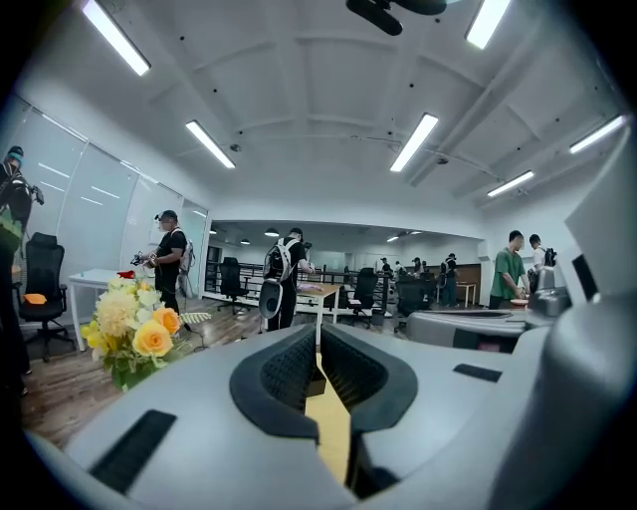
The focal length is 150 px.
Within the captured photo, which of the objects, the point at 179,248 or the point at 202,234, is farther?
the point at 202,234

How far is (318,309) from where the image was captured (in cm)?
196.1

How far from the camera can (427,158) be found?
2.674 meters

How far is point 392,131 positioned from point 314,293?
3330 millimetres

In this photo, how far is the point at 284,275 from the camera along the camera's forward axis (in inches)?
67.20

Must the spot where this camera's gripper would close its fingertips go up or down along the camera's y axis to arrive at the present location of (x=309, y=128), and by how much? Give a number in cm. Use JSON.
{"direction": "up", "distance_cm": 256.7}

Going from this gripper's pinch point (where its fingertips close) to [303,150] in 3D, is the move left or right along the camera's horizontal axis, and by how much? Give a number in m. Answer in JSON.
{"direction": "left", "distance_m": 0.315}

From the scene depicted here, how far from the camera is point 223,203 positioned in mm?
3670

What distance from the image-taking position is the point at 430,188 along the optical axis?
350.1cm

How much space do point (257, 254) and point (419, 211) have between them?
211.60 inches

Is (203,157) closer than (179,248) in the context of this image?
No

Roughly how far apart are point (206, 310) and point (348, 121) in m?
4.738

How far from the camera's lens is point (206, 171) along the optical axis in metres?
3.025

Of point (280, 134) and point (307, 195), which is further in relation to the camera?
point (307, 195)

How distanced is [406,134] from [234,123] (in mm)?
3434

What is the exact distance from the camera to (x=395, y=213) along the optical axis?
3.465 meters

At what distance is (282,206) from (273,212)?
0.265m

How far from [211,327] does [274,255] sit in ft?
5.550

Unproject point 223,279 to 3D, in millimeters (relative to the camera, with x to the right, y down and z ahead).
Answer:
(-2012, 560, 2952)

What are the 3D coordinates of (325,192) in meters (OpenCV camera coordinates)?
(0.241, -1.510, 3.570)

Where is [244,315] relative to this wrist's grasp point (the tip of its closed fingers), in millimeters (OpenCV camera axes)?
(-1472, 1206, 2673)

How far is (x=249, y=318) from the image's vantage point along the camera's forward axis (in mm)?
2660

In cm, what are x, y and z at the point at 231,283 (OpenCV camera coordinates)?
(-187.5, 65.9, 305.1)

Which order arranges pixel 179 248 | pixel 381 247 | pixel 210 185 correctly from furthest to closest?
1. pixel 381 247
2. pixel 210 185
3. pixel 179 248

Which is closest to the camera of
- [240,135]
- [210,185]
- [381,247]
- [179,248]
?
[179,248]

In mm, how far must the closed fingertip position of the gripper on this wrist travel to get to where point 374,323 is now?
3191

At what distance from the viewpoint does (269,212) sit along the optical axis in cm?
357.2
